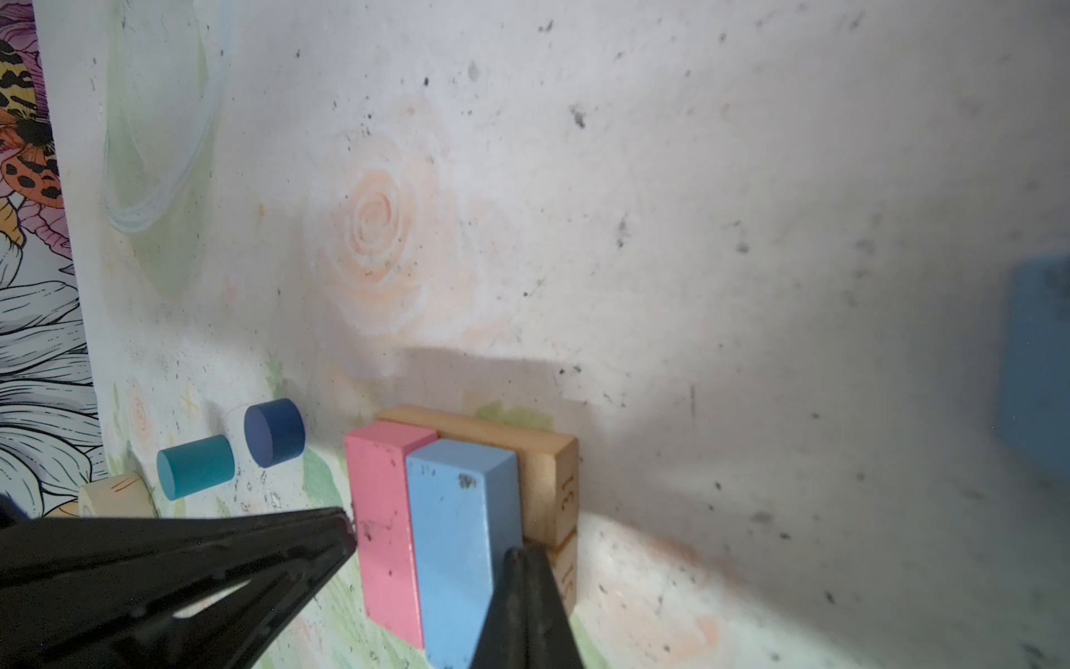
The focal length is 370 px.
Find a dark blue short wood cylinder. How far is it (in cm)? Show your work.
Location: (275, 431)
Endpoints: (245, 440), (303, 425)
Apparent size = sqrt((303 - 245)^2 + (440 - 425)^2) = 60 px
Actual size: about 3.0 cm
Depth = focal length * actual size / apparent size = 370 * 3.0 / 60 = 18.5 cm
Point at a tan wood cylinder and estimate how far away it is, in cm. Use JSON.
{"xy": [116, 492], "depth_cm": 36.0}
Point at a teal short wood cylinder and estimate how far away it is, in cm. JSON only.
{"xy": [194, 466], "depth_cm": 22.9}
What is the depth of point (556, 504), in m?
0.10
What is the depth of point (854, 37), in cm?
6.8
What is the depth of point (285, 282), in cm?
18.4
